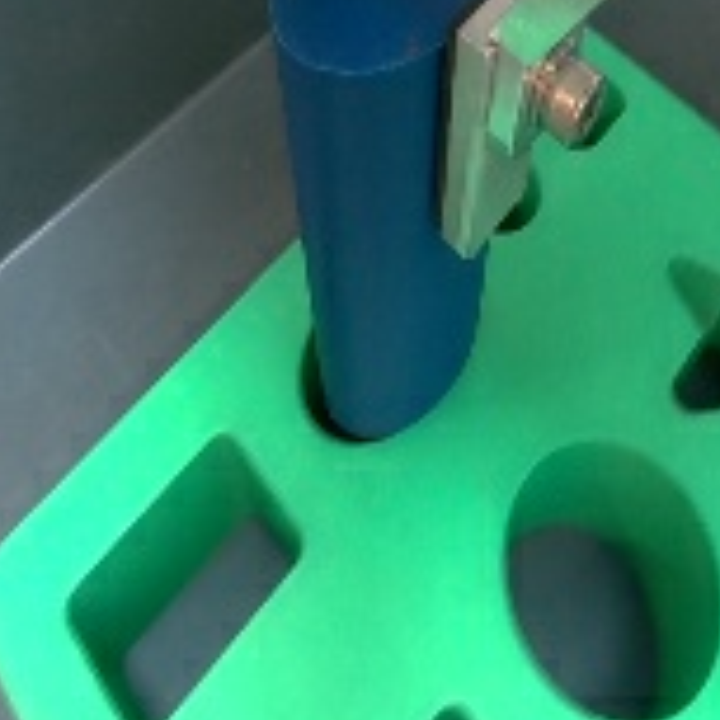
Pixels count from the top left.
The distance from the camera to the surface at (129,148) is 29.9 centimeters.
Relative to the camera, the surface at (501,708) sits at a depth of 17.3 centimeters.
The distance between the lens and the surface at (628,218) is 22.2 centimeters.
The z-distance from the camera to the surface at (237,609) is 22.9 centimeters.
